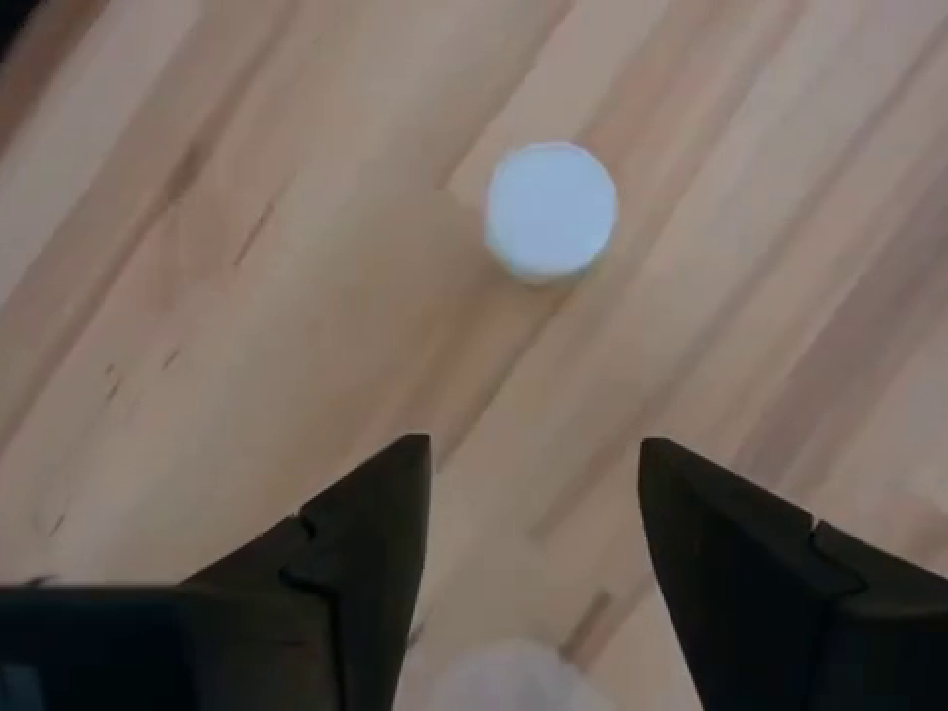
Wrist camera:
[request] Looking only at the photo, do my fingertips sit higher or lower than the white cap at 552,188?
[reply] lower
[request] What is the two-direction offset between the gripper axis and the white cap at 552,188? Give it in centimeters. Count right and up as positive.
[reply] 0.2, 4.4
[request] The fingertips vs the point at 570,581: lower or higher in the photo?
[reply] higher
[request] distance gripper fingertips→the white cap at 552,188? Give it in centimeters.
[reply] 5.6
